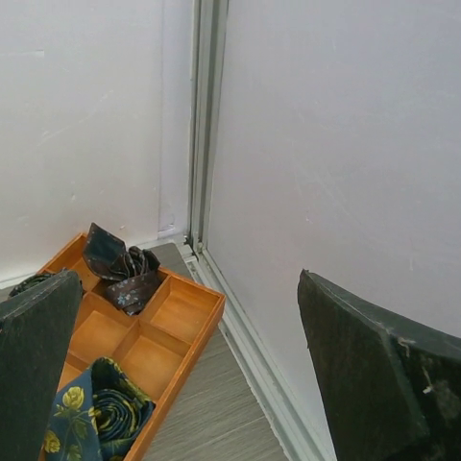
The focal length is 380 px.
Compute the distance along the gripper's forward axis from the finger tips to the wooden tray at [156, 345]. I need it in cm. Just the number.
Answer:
13.4
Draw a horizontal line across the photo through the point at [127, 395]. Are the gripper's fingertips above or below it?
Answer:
above
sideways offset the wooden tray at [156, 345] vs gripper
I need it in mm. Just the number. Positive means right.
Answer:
-48
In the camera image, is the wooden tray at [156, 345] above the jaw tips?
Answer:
no
